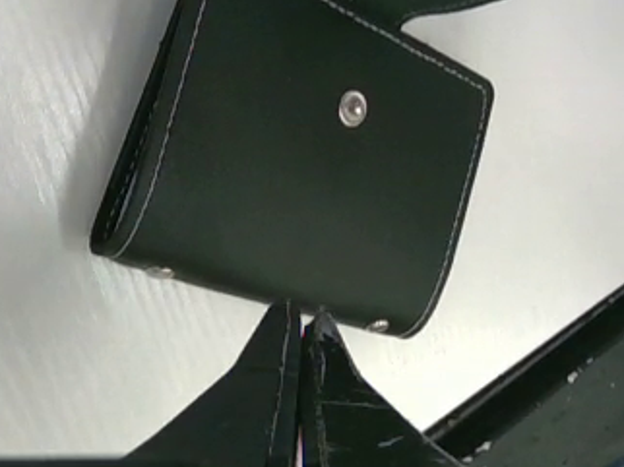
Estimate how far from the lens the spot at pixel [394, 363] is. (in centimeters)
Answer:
24.6 centimeters
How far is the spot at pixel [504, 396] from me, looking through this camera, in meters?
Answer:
0.295 meters
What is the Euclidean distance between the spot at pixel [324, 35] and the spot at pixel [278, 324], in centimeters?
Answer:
7.9 centimeters
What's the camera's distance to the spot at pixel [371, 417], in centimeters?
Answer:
9.2 centimeters
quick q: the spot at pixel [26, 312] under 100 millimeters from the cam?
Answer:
no
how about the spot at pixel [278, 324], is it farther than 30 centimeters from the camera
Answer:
no
